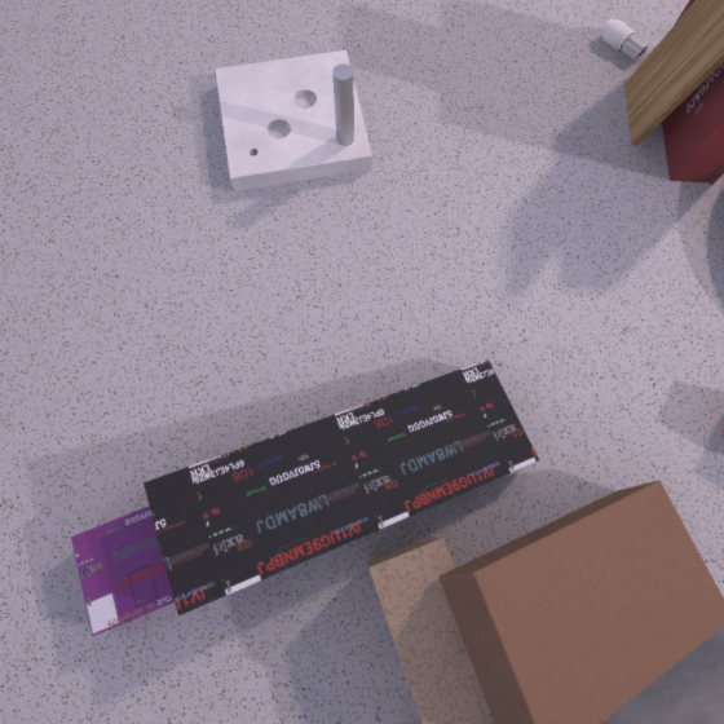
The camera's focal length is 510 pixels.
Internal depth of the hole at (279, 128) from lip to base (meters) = 0.006
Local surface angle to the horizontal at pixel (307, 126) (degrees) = 0
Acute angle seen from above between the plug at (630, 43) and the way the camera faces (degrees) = 42
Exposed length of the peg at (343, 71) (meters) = 0.056
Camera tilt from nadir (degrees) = 18
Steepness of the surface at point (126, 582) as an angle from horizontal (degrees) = 0
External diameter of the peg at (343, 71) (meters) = 0.013
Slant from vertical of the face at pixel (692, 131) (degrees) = 0
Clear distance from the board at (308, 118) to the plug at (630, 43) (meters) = 0.206
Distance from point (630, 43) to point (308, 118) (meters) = 0.262
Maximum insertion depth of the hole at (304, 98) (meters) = 0.005
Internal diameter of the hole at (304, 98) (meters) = 0.018
